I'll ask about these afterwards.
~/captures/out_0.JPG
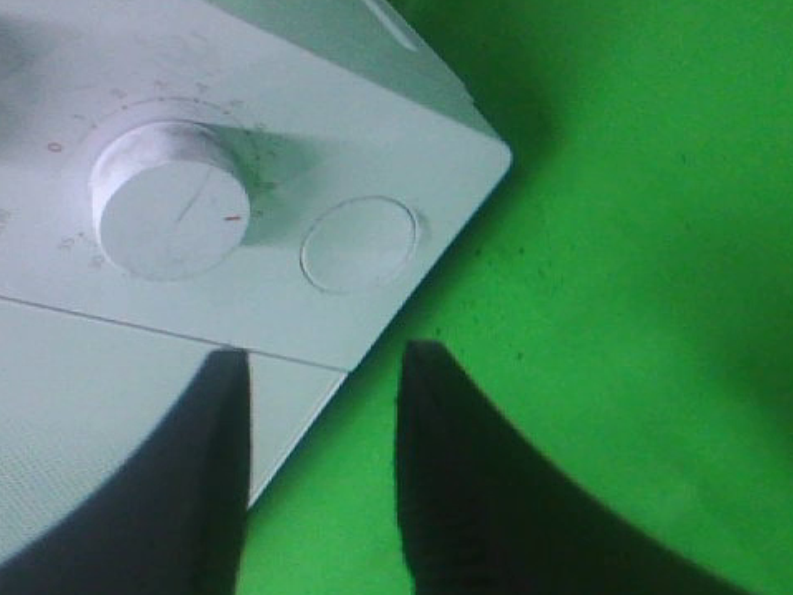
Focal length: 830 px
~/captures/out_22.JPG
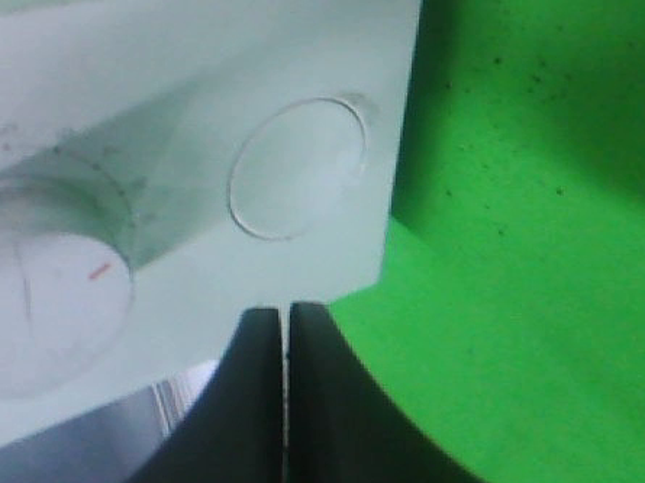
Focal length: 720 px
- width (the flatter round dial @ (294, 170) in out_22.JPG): 3.3 centimetres
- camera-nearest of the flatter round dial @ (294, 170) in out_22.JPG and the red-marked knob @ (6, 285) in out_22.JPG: The red-marked knob
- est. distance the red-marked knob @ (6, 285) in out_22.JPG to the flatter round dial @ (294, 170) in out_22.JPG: 6.1 centimetres
